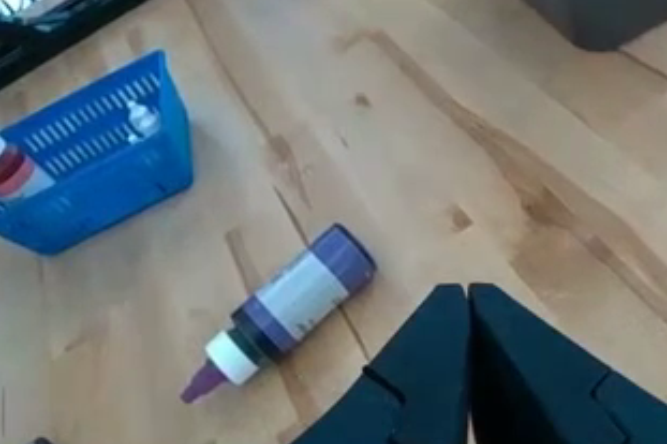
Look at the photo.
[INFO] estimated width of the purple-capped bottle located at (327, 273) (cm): 3.4
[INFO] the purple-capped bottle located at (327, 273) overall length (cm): 12.0
